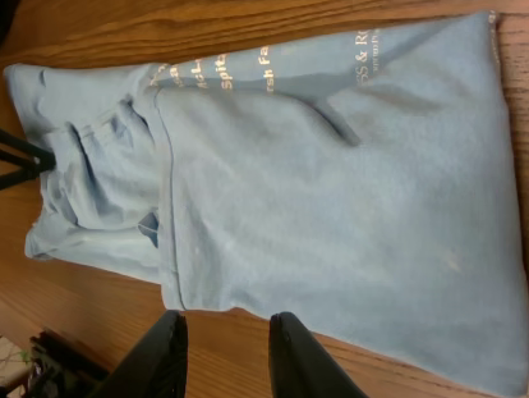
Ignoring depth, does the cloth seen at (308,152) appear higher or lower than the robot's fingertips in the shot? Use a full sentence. In the shot, the cloth seen at (308,152) appears higher than the robot's fingertips.
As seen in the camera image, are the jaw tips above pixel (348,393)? Yes.
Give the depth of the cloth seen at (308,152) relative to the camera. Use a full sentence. The cloth seen at (308,152) appears at a camera distance of 244 mm.
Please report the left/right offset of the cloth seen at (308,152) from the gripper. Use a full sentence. Laterally, the cloth seen at (308,152) lies away from the gripper tips by 47 mm right.
